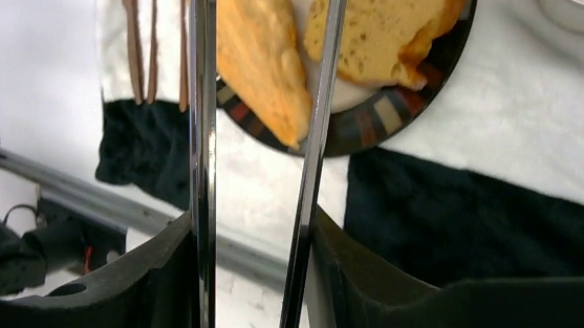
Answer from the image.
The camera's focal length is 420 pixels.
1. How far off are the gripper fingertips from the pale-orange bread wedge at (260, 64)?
~158mm
